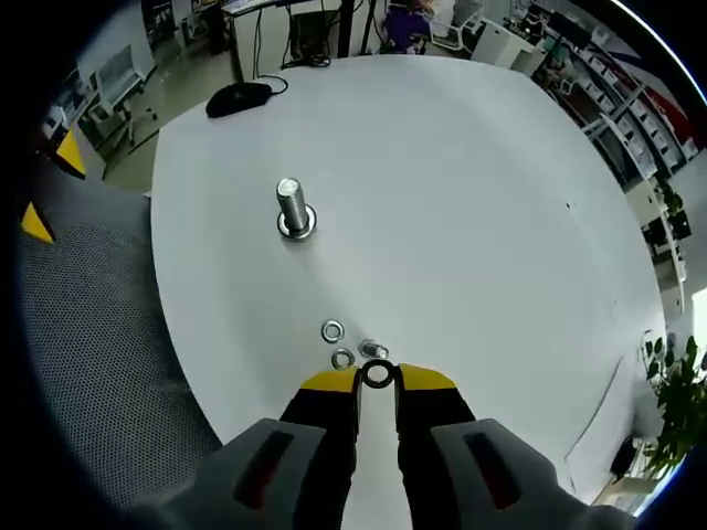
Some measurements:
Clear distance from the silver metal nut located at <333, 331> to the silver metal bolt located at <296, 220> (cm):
7.2
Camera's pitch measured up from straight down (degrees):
18
